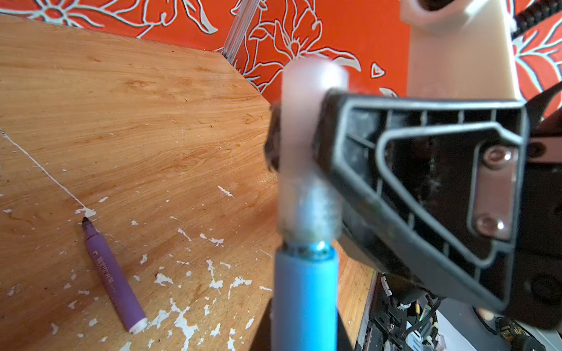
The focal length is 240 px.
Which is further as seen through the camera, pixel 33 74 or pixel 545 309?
pixel 33 74

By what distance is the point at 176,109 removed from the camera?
47.2 cm

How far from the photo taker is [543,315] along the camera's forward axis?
2.55 inches

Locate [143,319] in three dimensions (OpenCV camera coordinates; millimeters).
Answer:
(-125, 123, 226)

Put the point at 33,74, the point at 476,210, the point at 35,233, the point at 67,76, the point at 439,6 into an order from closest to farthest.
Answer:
the point at 476,210 → the point at 439,6 → the point at 35,233 → the point at 33,74 → the point at 67,76

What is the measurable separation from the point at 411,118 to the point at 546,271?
0.202 feet

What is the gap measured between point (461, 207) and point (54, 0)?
67.0 centimetres

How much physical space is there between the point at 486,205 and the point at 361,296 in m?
0.390

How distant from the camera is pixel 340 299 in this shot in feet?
1.244

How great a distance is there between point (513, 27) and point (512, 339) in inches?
31.99

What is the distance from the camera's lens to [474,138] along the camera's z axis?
74 mm

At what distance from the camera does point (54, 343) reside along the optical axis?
0.200m

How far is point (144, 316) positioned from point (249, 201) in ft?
0.706

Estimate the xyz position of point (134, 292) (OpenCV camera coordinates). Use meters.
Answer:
(-0.145, 0.109, 0.248)

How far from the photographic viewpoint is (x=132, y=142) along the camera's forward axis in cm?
36.6

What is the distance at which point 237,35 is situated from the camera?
2.656ft

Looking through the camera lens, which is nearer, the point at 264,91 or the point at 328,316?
the point at 328,316

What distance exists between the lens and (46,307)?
21.0 centimetres

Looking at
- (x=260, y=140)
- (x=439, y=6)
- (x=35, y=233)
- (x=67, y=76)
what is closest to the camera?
(x=439, y=6)

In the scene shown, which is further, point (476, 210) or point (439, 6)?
point (439, 6)

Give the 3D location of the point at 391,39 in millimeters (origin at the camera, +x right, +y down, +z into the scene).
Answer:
(294, -337, 609)

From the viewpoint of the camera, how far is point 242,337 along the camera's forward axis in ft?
0.889

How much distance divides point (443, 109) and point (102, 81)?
1.663 feet
